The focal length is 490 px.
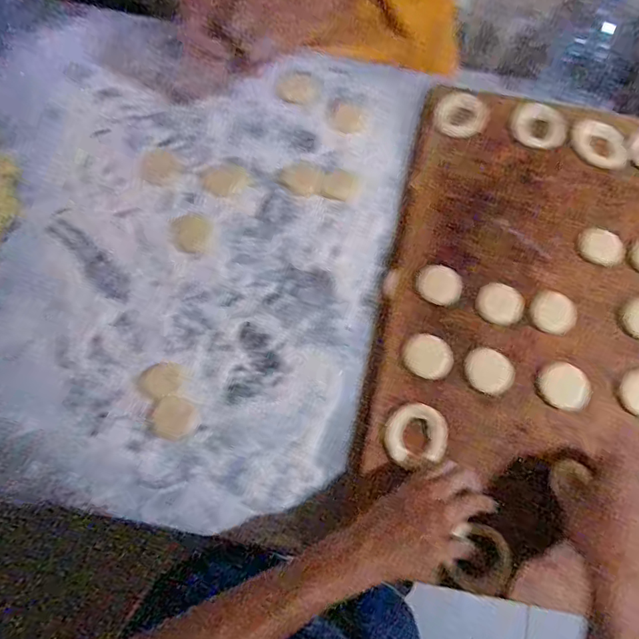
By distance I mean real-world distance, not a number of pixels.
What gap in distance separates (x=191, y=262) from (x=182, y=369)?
5.21 inches

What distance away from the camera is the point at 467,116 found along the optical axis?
633 millimetres

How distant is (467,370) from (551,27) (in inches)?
62.91

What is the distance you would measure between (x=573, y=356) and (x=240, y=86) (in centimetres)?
54.7

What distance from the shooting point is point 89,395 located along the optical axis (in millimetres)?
574

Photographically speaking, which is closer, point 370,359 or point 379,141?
point 370,359

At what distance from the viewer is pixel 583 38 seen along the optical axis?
1.557 metres

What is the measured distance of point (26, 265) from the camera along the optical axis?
2.100ft

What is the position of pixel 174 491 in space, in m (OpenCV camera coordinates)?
(-0.150, 0.184, 0.530)

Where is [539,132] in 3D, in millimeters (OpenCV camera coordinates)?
(283, -238, 619)

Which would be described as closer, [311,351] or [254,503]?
[254,503]

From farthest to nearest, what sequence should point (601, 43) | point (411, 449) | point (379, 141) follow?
point (601, 43)
point (379, 141)
point (411, 449)

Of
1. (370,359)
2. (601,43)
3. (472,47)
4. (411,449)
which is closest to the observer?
(411,449)

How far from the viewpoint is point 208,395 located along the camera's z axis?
0.561 meters

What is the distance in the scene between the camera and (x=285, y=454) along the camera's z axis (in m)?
0.533

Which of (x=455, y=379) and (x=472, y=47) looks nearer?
(x=455, y=379)

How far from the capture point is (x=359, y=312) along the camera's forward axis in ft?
1.906

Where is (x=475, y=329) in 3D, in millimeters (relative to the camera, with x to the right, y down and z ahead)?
(176, 13, 537)

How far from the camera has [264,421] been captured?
0.546 metres

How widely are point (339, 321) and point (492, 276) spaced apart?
0.185m

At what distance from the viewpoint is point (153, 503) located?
1.730ft

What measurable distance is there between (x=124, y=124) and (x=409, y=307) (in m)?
0.454

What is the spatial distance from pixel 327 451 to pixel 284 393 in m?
0.080
